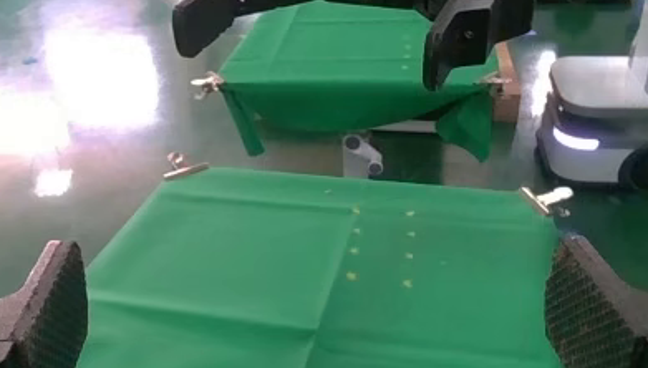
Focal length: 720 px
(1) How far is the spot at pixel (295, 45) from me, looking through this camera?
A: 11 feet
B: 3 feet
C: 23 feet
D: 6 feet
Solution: D
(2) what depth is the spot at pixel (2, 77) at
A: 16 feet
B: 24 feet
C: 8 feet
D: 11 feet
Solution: D
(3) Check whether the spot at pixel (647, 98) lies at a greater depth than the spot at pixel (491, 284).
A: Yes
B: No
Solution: A
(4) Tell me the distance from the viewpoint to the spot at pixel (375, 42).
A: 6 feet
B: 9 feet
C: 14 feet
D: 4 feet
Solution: A
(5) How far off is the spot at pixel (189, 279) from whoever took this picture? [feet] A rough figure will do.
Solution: 3 feet.
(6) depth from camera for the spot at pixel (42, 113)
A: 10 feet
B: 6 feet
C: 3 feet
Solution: A
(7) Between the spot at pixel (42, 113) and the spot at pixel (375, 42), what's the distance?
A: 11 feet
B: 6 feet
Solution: B
